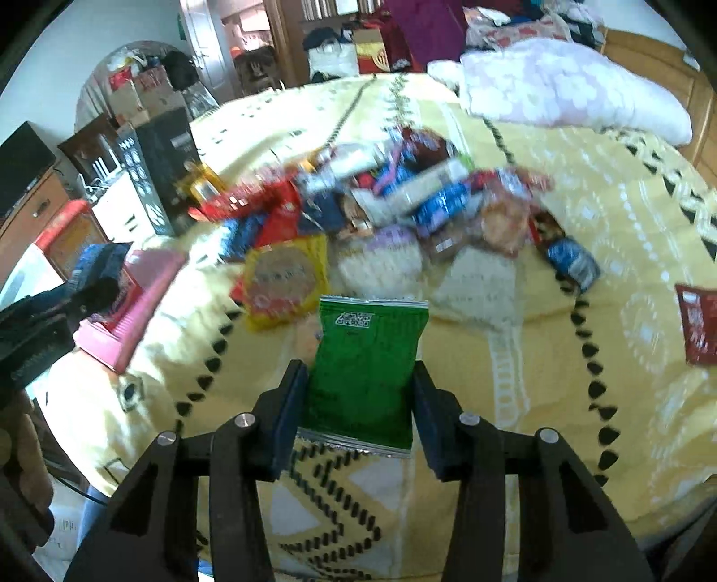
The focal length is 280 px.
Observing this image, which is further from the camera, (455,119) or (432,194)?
(455,119)

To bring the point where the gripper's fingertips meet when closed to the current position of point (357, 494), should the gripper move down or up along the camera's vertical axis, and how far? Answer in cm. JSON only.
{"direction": "down", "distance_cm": 7.9}

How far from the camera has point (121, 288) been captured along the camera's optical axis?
9.10 inches

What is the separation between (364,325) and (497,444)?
0.074 m

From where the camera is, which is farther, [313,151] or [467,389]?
[313,151]

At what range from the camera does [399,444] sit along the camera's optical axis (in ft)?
0.323

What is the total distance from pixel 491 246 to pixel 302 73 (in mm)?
2029

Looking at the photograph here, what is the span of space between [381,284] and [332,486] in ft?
0.515

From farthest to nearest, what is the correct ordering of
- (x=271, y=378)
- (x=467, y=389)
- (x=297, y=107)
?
(x=297, y=107)
(x=271, y=378)
(x=467, y=389)

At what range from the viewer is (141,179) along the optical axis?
0.883ft

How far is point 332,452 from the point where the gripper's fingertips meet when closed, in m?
0.068

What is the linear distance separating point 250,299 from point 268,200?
12.4cm

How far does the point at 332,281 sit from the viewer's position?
0.794 feet

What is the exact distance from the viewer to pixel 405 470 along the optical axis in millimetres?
141

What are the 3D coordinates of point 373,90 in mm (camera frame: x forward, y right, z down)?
(709, 52, -680)

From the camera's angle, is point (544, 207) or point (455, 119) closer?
point (544, 207)

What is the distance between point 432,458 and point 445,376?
0.389 ft

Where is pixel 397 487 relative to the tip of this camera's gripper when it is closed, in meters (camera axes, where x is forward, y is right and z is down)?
(0.004, 0.023, 0.075)

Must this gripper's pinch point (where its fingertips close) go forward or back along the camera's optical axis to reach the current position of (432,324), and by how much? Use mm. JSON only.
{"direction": "forward", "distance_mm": 80}

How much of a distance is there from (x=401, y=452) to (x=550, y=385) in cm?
13.9

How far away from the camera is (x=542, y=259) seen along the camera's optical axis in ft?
0.775

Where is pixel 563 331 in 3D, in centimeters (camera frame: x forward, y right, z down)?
(18.4, 17.5, 2.8)

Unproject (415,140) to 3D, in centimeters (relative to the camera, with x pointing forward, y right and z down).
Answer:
(25.5, 6.2, -16.9)

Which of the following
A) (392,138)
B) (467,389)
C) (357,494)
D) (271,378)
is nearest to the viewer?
(357,494)

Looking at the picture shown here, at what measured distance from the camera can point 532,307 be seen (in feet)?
0.664

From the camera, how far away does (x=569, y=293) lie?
204mm

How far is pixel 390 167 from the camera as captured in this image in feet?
0.830
